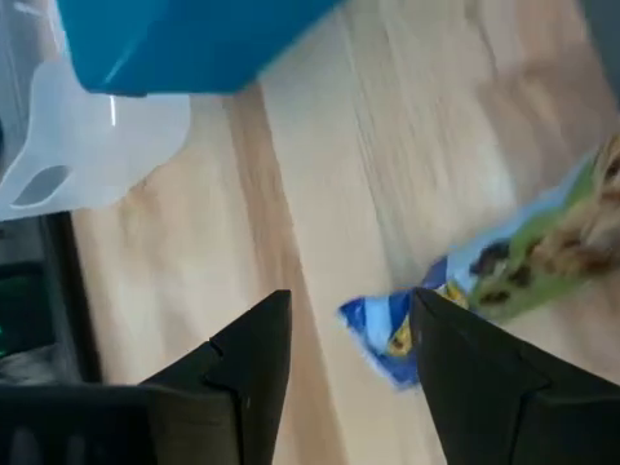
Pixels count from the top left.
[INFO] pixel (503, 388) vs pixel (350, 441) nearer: pixel (503, 388)
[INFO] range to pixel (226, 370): 6.4 centimeters
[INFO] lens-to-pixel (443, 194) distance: 16.1 centimeters
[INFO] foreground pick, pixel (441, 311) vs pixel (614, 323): pixel (441, 311)
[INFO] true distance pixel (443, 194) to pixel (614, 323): 7.1 centimeters
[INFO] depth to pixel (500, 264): 13.3 centimeters
